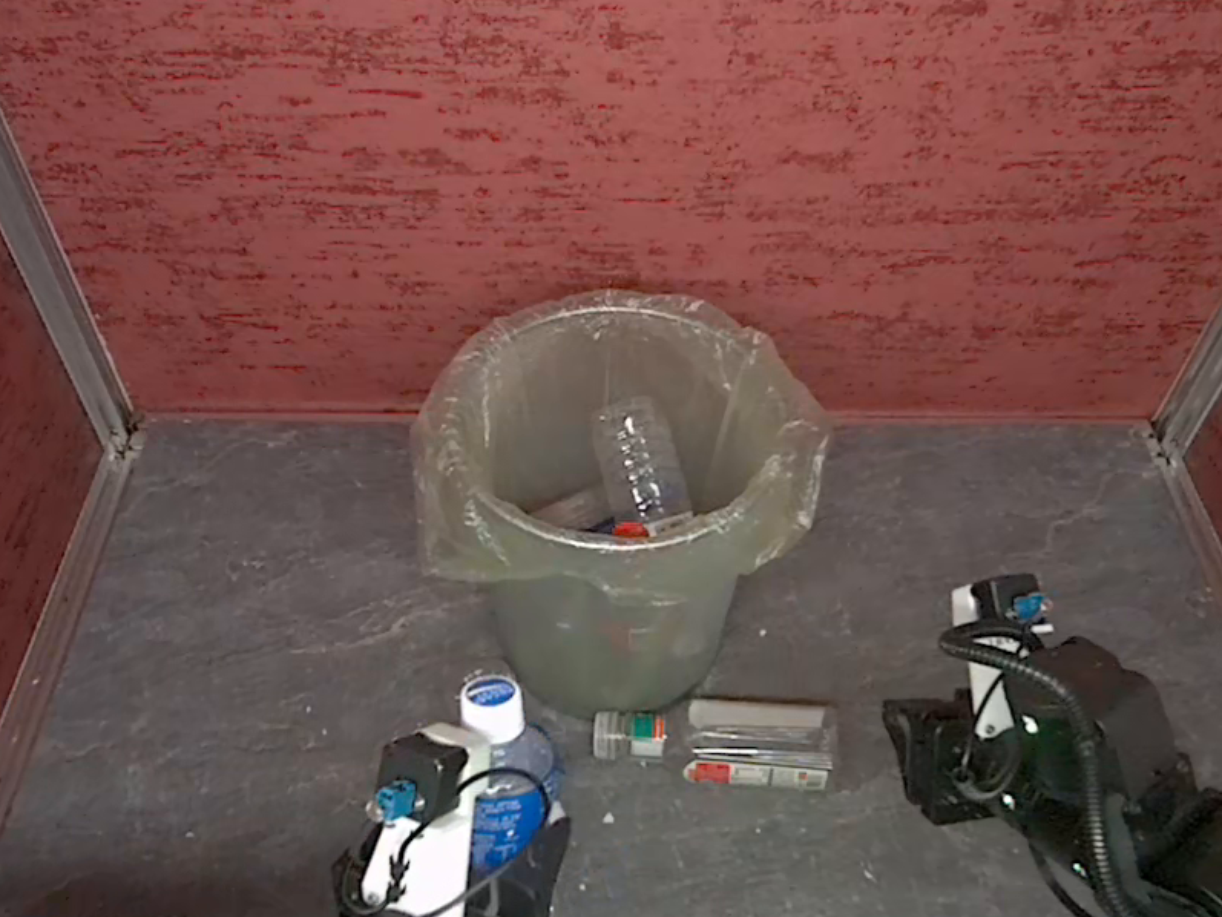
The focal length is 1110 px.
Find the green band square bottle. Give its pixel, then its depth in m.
(727, 741), 0.990 m
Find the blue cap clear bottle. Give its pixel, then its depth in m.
(638, 474), 0.950 m
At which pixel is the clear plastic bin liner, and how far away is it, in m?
(681, 456), 0.982 m
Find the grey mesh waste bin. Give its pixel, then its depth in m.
(683, 456), 0.982 m
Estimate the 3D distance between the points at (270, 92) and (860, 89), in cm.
51.0
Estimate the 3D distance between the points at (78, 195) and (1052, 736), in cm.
97.1
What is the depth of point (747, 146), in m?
1.00
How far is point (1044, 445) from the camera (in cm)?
122.7
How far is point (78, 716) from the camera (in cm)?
101.4
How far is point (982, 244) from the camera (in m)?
1.08
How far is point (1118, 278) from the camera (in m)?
1.12
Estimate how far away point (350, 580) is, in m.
1.11
